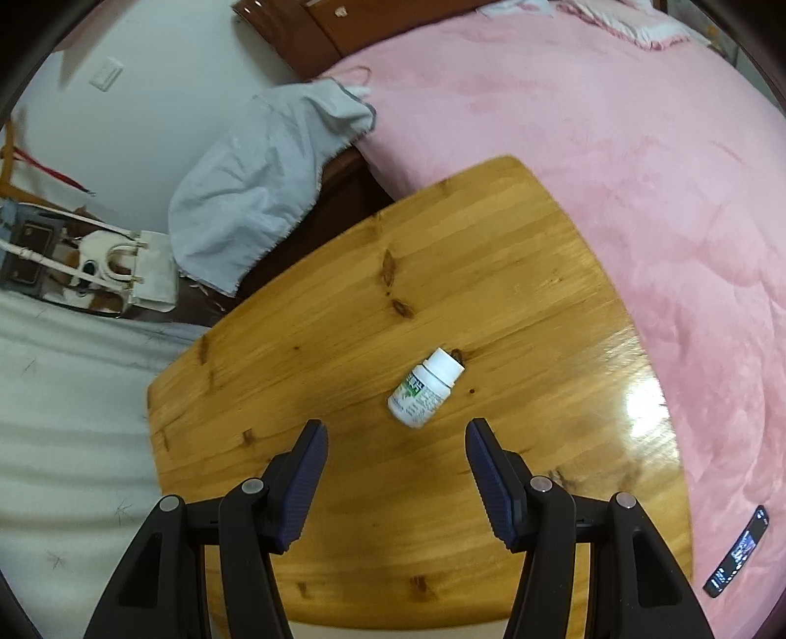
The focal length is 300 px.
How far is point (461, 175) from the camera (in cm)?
25.3
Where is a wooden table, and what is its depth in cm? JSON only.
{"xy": [343, 305], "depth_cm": 27.1}
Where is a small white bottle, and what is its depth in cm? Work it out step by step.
Pixel: (426, 388)
Edge pixels: (399, 420), (453, 355)
Span in the image = √((453 - 399)² + (420 - 355)²) = 85 px
Physical span ≈ 5.7 cm
Depth = focal length × physical span / span in the image = 300 × 5.7 / 85 = 20.1 cm
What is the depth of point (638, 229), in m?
0.282
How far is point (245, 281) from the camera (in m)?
0.694
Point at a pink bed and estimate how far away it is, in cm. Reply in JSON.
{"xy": [613, 147], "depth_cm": 30.2}
